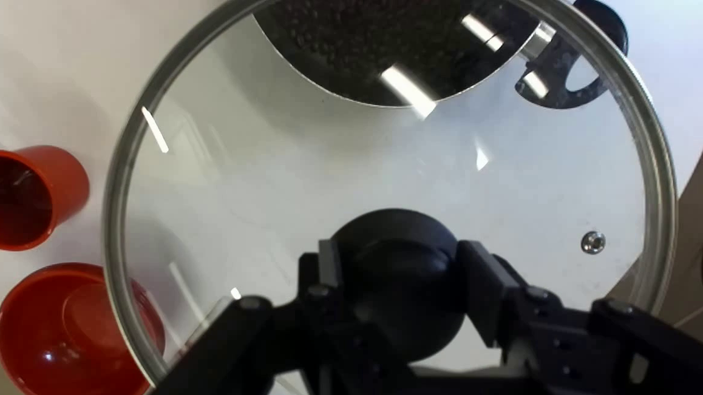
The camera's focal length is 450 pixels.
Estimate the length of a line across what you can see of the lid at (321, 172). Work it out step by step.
Physical span ≈ 24.3 cm
Opposite edges: (105, 205), (659, 123)
Span in pixels = √((659 − 105)² + (205 − 123)²) = 560 px
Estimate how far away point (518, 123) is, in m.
0.45
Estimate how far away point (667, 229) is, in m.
0.20
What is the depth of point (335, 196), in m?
0.47
